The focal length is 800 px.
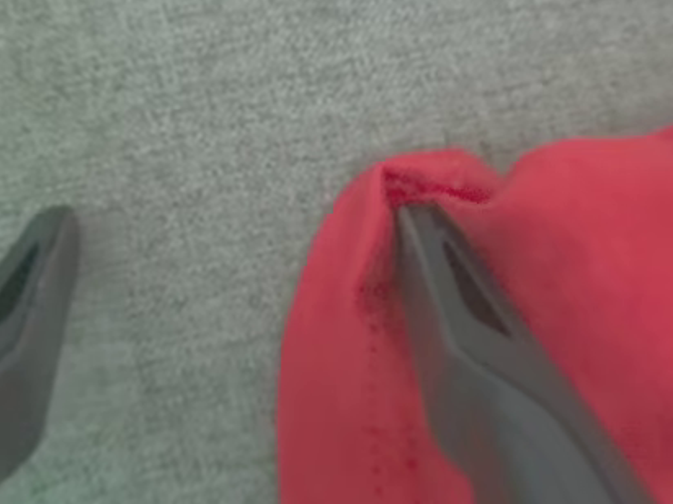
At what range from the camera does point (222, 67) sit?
3.97 inches

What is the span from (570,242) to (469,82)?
27mm

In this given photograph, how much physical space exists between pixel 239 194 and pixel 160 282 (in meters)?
0.015

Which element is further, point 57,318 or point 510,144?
point 510,144

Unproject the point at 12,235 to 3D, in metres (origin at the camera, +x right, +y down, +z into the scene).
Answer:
(-0.039, -0.002, 0.093)

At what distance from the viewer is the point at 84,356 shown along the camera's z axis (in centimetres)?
9.5

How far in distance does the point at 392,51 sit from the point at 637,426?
0.062 metres

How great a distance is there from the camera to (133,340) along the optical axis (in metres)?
0.097

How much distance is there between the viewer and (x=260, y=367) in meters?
0.102

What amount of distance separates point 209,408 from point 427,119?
0.048 meters

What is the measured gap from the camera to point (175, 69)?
9.9 cm

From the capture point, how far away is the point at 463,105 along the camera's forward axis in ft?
0.361

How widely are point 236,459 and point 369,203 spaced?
37mm

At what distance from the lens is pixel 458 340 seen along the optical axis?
88mm

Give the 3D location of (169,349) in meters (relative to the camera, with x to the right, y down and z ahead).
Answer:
(-0.021, 0.012, 0.098)

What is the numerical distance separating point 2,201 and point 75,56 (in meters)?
0.021

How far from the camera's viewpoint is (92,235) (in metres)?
0.096

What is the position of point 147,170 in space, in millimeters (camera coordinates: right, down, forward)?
(-24, -10, 98)

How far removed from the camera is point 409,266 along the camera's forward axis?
0.340 feet
